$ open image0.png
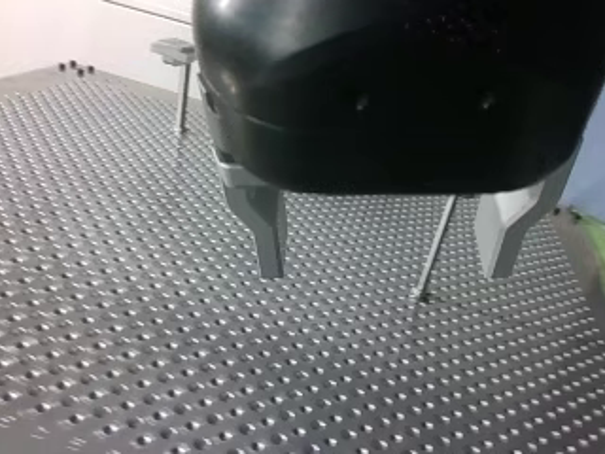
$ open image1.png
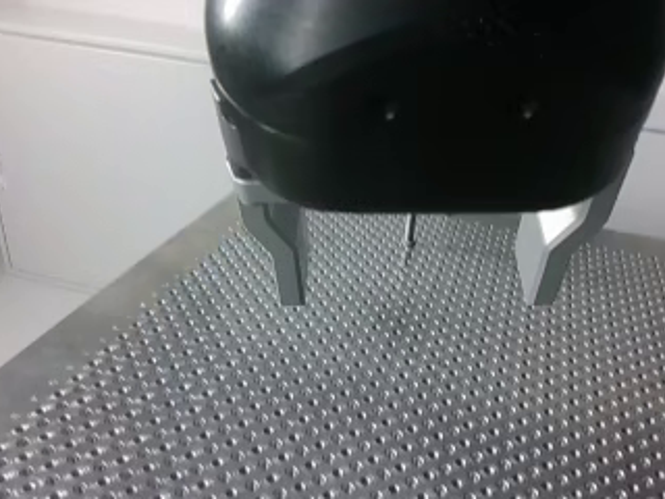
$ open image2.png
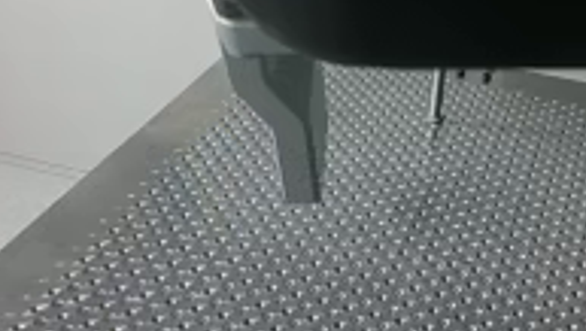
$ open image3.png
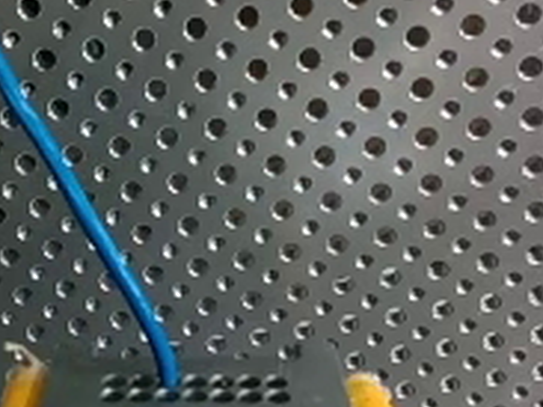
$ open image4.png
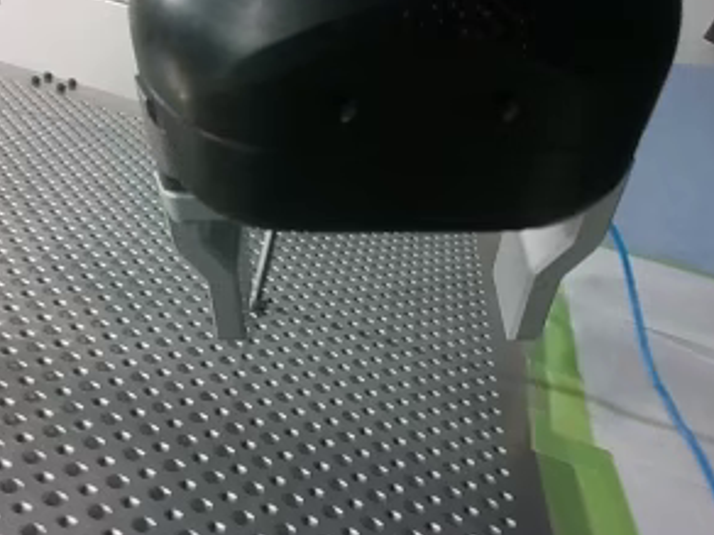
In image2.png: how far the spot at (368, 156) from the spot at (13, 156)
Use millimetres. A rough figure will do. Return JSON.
{"answer_mm": 1414}
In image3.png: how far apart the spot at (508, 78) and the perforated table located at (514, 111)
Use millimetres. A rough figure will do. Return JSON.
{"answer_mm": 13}
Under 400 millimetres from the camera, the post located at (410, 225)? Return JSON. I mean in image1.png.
{"answer": false}
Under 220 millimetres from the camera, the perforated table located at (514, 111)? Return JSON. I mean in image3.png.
{"answer": false}
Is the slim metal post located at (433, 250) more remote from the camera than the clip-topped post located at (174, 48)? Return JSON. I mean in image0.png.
{"answer": false}
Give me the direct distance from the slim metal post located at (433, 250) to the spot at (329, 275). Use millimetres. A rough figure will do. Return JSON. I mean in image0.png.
{"answer_mm": 97}
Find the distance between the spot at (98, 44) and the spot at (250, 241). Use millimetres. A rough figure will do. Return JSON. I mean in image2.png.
{"answer_mm": 1196}
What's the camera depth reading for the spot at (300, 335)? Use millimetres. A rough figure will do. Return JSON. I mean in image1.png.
{"answer_mm": 571}
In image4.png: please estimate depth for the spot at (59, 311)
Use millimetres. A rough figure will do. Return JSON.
{"answer_mm": 442}
